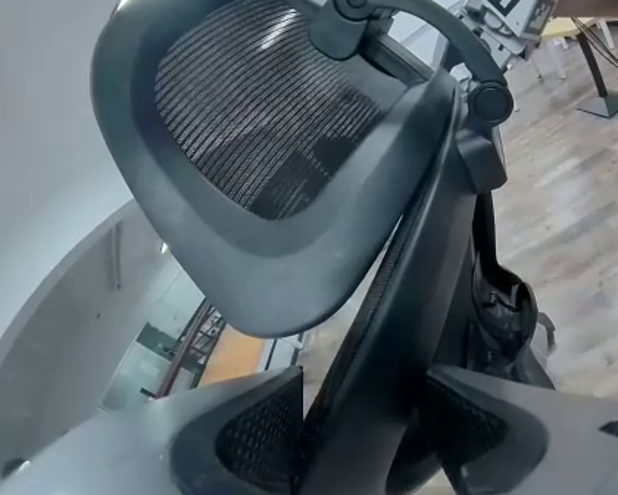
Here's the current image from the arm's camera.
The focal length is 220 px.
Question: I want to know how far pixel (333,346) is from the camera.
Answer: About 181.7cm.

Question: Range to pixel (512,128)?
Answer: Maybe 154.9cm.

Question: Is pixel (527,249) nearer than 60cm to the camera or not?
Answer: No.

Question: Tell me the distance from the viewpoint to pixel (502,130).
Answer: I'd say 167.9cm.

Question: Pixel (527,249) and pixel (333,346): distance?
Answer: I'd say 164.1cm.

